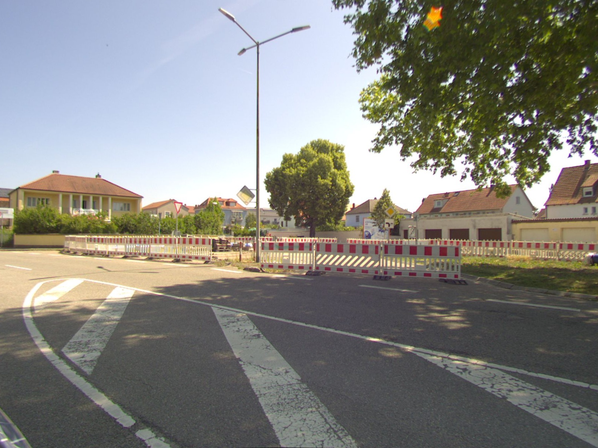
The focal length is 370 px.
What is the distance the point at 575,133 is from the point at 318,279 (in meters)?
11.2

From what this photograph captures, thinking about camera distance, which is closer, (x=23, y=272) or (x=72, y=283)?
(x=72, y=283)

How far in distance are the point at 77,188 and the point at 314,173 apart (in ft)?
111

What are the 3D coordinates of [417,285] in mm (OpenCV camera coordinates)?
(3109, 1581, 9982)

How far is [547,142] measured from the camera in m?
15.2

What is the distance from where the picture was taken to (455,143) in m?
15.8

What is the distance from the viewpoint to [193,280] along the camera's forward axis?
1042cm

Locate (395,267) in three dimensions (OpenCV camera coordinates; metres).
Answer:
(4.13, 1.82, 16.23)

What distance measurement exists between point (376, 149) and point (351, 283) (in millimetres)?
6765

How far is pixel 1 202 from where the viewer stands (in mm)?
55508

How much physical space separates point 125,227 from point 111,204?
2505 cm

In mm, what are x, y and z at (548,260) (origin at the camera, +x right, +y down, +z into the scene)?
(11817, 1696, 18222)

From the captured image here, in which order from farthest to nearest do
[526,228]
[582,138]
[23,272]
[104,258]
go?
[526,228] → [104,258] → [582,138] → [23,272]

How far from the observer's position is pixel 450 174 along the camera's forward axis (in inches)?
636

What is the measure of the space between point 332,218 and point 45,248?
31.8 m

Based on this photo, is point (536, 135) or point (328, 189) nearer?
point (536, 135)

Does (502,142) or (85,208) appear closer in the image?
(502,142)

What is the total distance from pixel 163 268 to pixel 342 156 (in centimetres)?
3520

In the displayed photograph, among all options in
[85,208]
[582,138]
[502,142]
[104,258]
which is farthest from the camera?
[85,208]

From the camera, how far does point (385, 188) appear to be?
3538 centimetres

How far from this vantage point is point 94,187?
5288 cm

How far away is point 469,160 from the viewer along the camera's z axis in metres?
17.3

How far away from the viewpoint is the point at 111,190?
53.8 m
